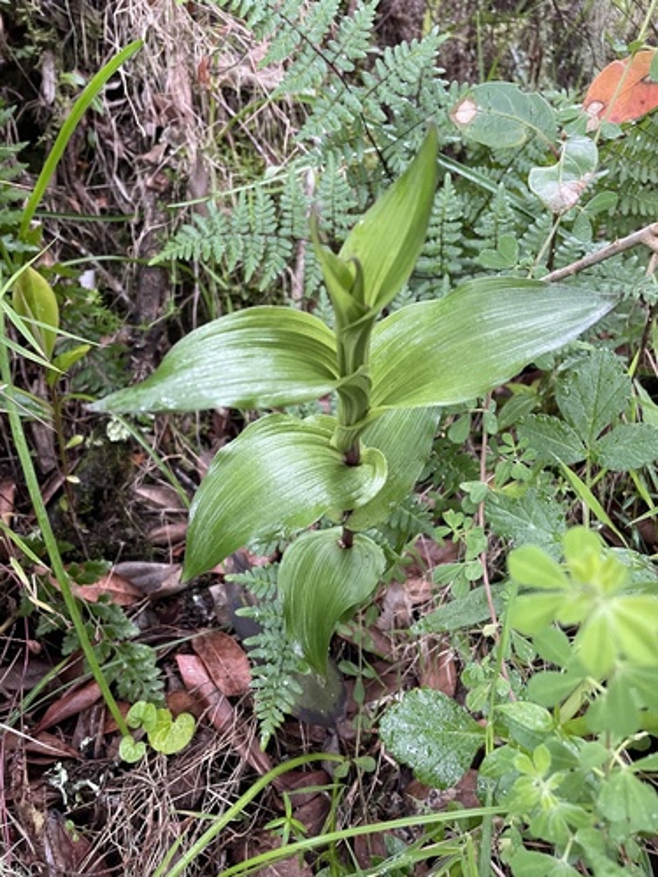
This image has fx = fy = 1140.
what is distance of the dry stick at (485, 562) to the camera 0.572m
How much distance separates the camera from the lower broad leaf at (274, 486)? 0.534m
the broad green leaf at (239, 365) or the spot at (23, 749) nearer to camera the broad green leaf at (239, 365)
